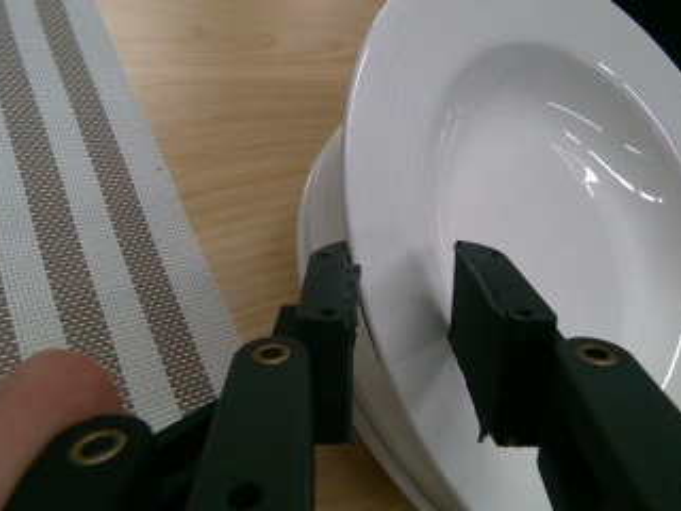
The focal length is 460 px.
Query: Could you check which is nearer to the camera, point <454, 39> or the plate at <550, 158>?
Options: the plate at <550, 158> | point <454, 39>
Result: point <454, 39>
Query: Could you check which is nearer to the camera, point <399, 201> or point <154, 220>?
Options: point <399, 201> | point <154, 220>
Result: point <399, 201>
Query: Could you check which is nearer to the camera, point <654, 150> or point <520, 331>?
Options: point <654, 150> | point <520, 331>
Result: point <520, 331>
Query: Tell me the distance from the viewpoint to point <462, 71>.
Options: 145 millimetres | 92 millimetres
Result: 145 millimetres
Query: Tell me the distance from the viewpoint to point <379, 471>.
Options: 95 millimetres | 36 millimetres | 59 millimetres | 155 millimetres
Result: 155 millimetres
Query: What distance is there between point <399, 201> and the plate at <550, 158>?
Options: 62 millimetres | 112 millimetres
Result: 112 millimetres
